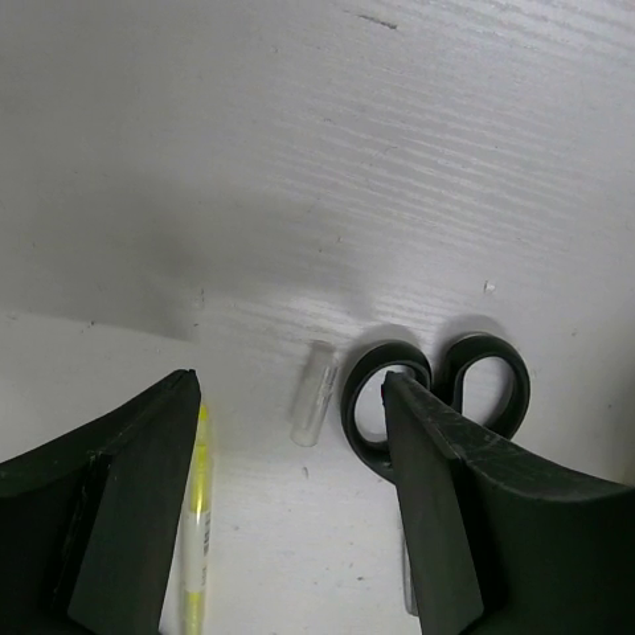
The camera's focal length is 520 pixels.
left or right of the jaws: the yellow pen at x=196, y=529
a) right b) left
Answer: b
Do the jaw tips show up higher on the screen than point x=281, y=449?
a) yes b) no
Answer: a
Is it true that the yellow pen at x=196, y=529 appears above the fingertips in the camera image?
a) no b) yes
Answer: a
